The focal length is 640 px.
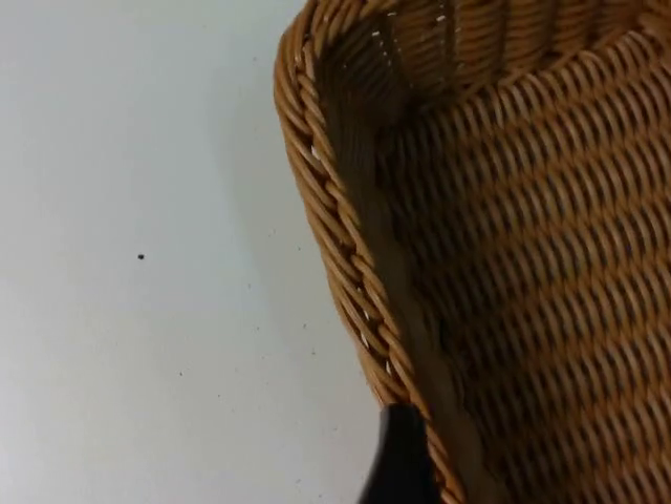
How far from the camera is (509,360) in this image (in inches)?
10.10

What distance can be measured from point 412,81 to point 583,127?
0.074 meters

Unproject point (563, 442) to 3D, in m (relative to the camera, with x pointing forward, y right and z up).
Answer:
(0.253, 0.088, -0.070)

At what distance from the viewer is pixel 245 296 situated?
0.265 meters

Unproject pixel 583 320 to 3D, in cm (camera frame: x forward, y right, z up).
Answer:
(25.9, 9.7, -2.3)

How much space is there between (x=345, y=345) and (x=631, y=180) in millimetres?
135

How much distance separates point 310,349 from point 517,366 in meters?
0.083

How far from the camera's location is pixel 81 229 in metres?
0.268

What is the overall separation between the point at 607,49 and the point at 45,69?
236mm

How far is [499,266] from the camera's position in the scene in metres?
0.261

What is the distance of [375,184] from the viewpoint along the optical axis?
262 millimetres

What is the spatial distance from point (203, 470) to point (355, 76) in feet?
0.539

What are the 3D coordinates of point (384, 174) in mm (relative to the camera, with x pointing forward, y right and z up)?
(264, 18, 37)

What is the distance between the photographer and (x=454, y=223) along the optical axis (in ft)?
0.860

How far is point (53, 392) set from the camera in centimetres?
25.9

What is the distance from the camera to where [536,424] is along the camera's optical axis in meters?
0.254

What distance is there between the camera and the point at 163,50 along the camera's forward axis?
277 millimetres

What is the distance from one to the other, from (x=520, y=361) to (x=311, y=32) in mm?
147
